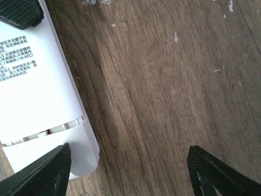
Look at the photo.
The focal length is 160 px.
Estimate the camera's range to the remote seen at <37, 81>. 9.1 cm
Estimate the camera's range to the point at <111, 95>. 13.6 cm
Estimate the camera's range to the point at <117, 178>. 12.7 cm
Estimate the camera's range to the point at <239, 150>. 13.9 cm
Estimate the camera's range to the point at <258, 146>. 14.1 cm
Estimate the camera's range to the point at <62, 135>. 9.5 cm
